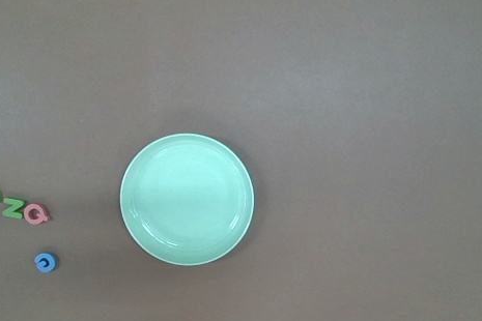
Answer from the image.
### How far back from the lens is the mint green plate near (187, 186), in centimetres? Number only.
61.2

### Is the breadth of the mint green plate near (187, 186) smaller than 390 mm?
yes

